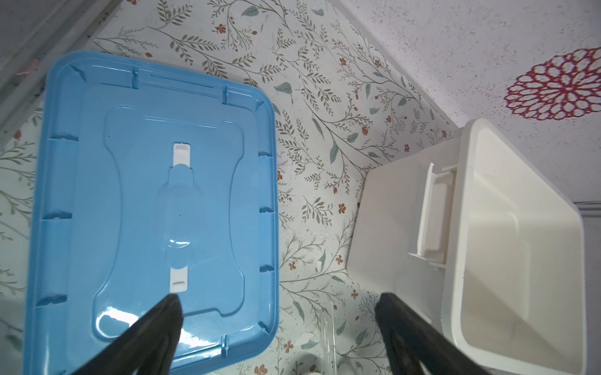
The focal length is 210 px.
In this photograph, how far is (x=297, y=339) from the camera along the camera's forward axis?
11.97 inches

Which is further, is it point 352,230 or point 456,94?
point 456,94

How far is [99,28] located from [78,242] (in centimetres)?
23.0

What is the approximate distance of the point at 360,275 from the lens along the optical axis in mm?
311

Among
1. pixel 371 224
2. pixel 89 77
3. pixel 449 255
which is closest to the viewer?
pixel 449 255

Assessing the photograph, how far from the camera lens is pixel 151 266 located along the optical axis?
0.776ft

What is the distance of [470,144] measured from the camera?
220 mm

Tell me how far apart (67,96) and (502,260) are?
64.9cm

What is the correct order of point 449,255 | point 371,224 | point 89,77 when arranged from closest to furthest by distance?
point 449,255 → point 89,77 → point 371,224

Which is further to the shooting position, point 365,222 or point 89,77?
point 365,222

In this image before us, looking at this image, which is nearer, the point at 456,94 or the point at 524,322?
the point at 524,322

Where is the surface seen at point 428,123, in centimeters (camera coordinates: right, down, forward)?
(33.6, -13.5, 48.3)

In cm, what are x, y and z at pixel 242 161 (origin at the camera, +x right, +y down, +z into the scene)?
(-5.6, -3.2, 29.0)

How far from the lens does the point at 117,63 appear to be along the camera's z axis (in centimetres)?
23.8

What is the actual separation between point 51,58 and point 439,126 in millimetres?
699

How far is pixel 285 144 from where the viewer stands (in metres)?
0.328

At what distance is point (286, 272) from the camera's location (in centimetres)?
30.8

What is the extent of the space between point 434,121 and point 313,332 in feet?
1.644

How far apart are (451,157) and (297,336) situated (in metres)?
0.298

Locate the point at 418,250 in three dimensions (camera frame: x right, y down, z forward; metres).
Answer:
(0.132, 0.058, 0.203)

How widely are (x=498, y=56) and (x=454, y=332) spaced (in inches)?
19.79

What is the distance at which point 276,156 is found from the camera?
301mm

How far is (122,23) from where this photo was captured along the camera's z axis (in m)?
0.254
